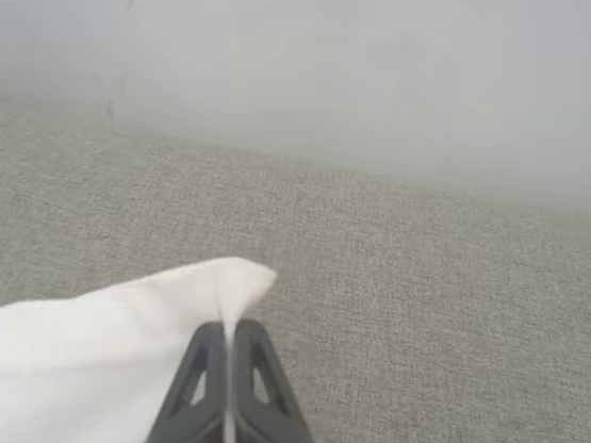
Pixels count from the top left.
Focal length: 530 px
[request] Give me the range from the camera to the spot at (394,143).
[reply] roughly 39.7 cm
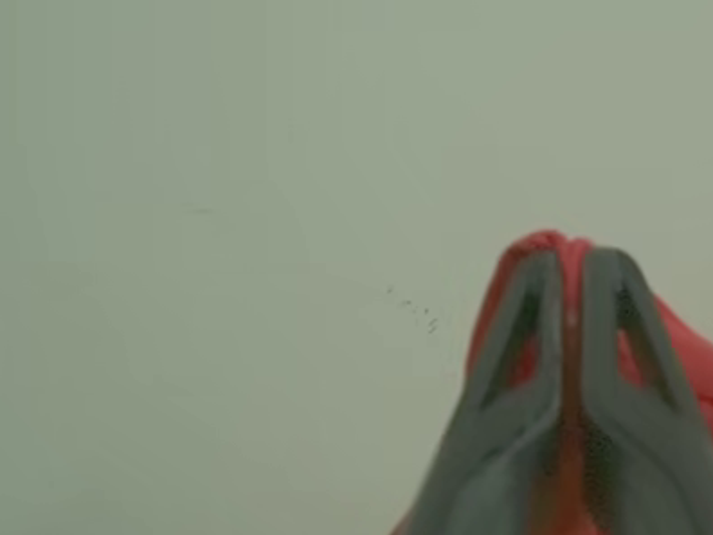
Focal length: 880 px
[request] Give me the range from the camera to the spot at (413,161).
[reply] roughly 35.8 cm
